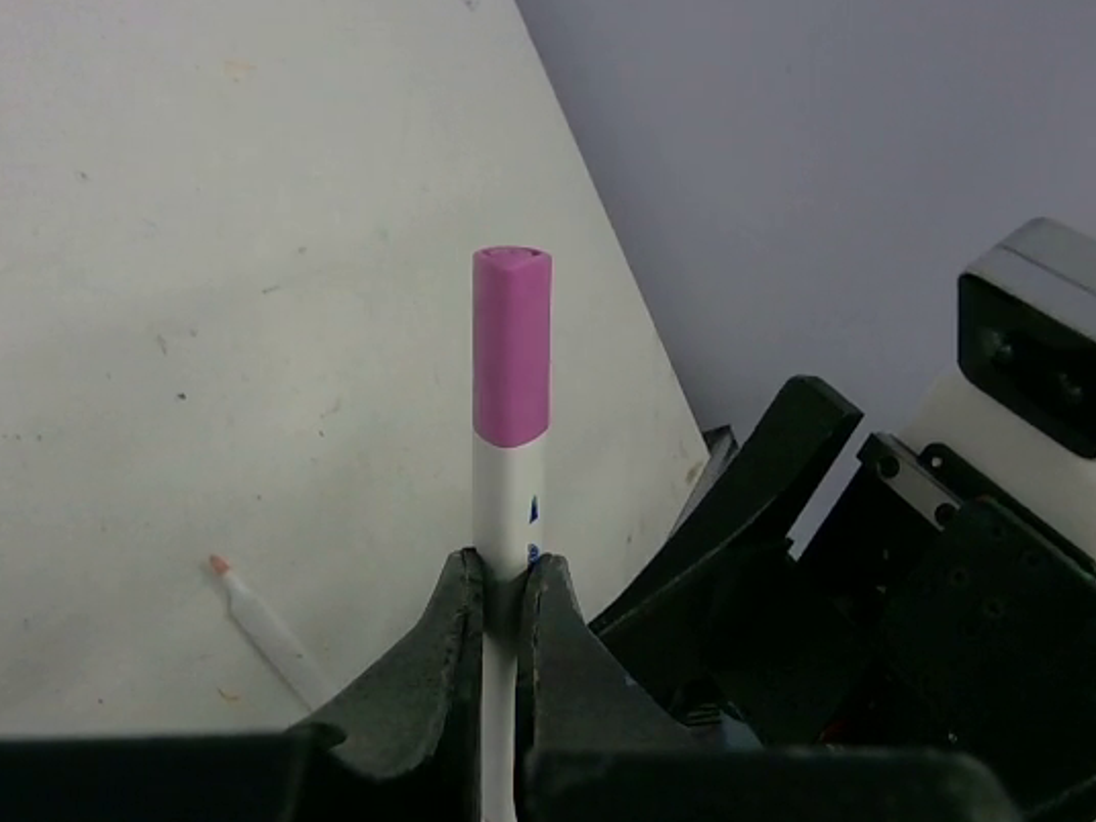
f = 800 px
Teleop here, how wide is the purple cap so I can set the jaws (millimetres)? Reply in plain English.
The width of the purple cap is 11 millimeters.
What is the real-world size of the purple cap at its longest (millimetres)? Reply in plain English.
The longest measurement of the purple cap is around 30 millimeters.
